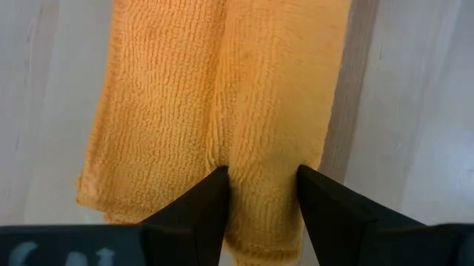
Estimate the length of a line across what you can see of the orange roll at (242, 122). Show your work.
Actual size ~ 9.9 cm
Endpoints: (101, 95), (324, 139)
Size in the image = sqrt((324 - 101)**2 + (139 - 95)**2) = 227 px
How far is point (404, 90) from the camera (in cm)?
10.6
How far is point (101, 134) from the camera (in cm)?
10.7
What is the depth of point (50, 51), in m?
0.11
